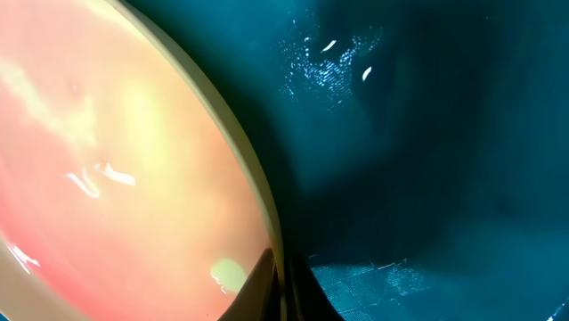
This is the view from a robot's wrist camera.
Estimate how far from the lens the surface at (18, 119) is. A rough figure will do.

5in

Please give distance of the plate seen at (115, 152) from the tray floor seen at (426, 134). A rough figure will do.

4in

Does the surface at (114, 154) sit beyond the 8.2in mark from the camera? Return a boolean.

false

Can you tell how far the tray floor seen at (426, 134) is from the camera? A rough figure will do.

3in

Depth to the plate seen at (115, 152), please. A rough figure will do.

4in

Any idea how far the surface at (18, 119) is from the surface at (415, 288)? A rough figure will do.

7in

